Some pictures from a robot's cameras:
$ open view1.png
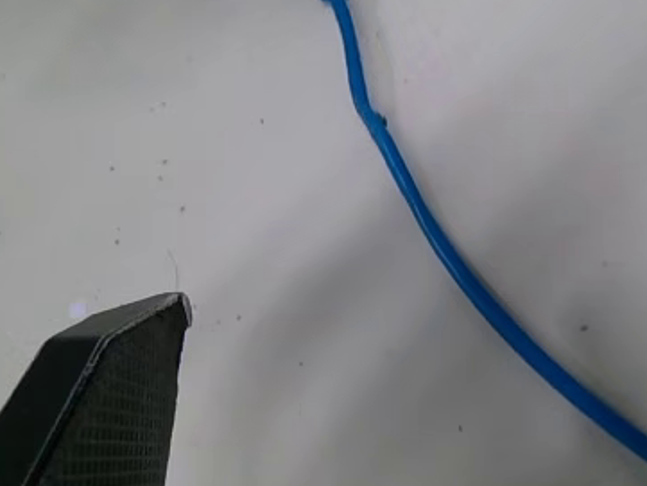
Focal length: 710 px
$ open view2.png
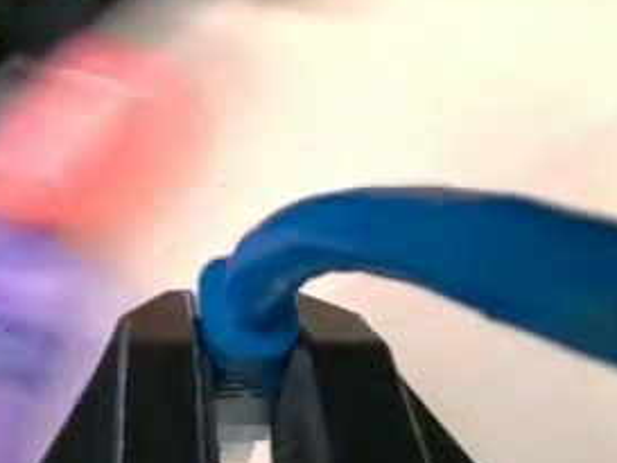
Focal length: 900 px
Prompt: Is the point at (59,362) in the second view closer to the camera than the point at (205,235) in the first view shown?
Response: nope

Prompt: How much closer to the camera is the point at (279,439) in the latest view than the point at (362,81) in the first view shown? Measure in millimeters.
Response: 110 millimeters

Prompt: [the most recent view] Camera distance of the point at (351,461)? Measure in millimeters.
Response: 69 millimeters

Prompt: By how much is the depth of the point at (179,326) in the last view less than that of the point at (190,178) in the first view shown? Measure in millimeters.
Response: 107 millimeters

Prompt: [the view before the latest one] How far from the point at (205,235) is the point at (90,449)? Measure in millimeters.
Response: 115 millimeters

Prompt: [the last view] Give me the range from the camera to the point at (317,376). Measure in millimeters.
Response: 77 millimeters

